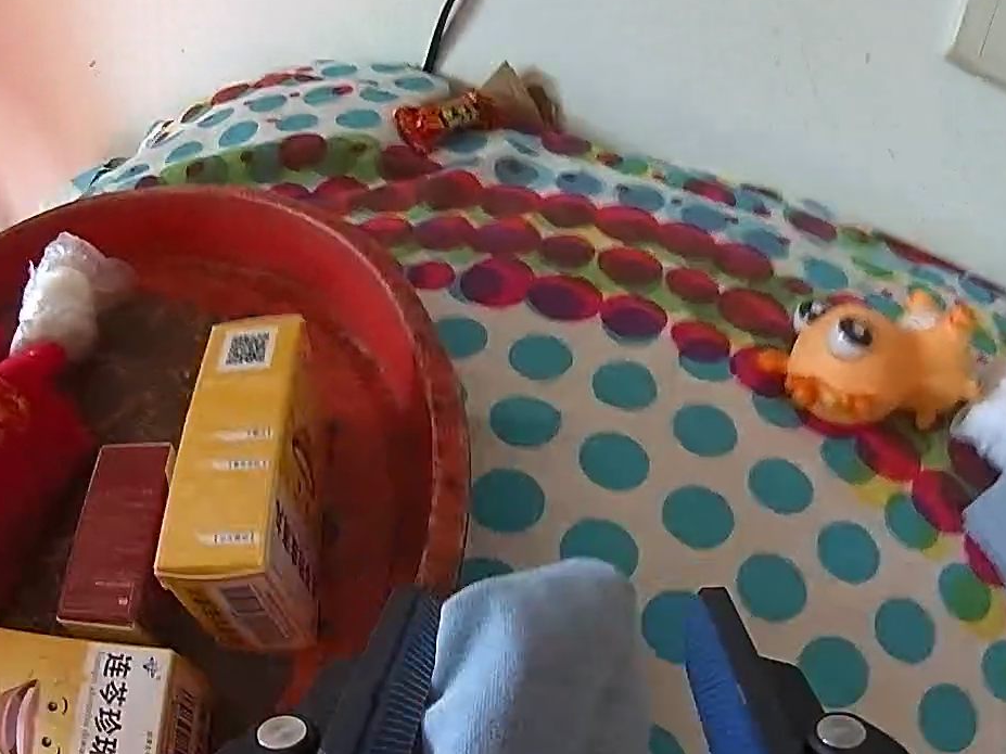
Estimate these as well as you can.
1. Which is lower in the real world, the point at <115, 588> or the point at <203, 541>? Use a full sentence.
The one that's lower is the point at <115, 588>.
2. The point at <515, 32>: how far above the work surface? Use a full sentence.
Measured up from the work surface, the point at <515, 32> is at 5.6cm.
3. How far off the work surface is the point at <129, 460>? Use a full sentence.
Relative to the work surface, the height of the point at <129, 460> is 3.0cm.
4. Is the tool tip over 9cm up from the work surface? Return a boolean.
False
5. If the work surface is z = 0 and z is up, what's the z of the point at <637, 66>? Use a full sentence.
Relative to the work surface, the height of the point at <637, 66> is 5.1cm.
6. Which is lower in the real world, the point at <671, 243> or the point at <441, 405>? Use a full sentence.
The one that's lower is the point at <671, 243>.
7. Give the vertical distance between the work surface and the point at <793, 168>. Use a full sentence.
Measured up from the work surface, the point at <793, 168> is at 1.9cm.
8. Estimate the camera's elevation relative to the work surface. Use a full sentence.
The camera is 18.1cm above the work surface.
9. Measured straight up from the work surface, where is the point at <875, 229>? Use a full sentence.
The point at <875, 229> is 0.0cm above the work surface.
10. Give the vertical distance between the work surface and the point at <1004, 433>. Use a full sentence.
The point at <1004, 433> is 2.8cm above the work surface.
